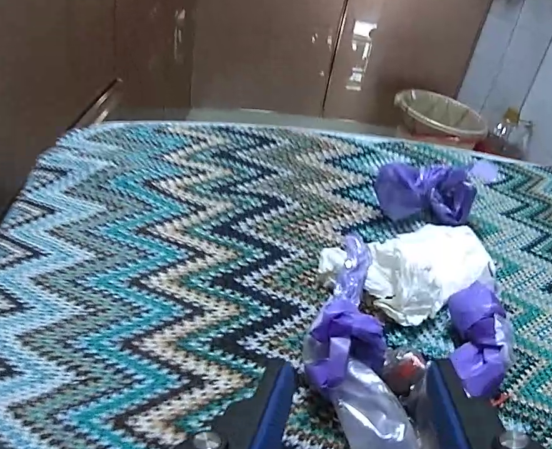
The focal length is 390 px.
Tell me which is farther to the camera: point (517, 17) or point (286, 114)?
point (286, 114)

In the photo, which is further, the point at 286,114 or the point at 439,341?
the point at 286,114

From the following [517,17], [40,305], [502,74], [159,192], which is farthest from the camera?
[502,74]

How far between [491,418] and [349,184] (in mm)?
244

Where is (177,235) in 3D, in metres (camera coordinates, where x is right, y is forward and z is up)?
(-0.066, 0.248, -0.006)

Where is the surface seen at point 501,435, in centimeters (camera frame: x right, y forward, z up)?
(4.7, 6.3, -4.6)

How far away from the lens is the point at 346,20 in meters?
1.052

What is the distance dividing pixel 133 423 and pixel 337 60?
119.3 centimetres

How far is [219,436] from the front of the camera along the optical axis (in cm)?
7.7

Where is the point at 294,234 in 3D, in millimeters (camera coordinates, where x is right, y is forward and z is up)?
(13, 258, -6)

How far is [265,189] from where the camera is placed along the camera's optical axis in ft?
0.938

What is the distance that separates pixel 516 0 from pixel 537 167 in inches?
33.22

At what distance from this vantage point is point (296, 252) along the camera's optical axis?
245mm

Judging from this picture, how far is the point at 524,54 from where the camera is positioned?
0.901 m

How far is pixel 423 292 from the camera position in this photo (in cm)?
19.8

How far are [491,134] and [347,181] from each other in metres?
0.942

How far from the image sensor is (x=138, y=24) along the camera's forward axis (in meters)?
0.621

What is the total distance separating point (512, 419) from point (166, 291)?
8.20 inches

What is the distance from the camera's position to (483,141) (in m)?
1.014

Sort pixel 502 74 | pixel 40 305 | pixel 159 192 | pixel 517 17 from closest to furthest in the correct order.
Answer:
pixel 40 305
pixel 159 192
pixel 517 17
pixel 502 74

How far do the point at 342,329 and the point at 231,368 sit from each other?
0.066 metres

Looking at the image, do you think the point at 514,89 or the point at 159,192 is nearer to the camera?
the point at 159,192

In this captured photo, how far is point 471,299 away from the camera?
7.55 inches
